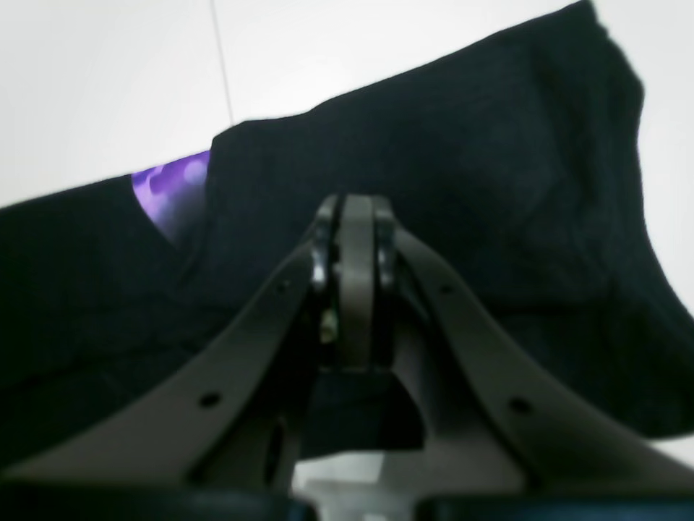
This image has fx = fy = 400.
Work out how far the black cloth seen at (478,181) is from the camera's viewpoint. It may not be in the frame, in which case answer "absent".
Around 19 cm.
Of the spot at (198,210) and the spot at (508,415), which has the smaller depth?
The spot at (508,415) is nearer.
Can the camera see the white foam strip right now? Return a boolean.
false
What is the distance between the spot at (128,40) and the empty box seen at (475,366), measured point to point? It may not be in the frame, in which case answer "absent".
absent
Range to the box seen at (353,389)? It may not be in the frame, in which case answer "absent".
absent
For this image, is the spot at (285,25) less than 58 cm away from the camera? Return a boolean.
true
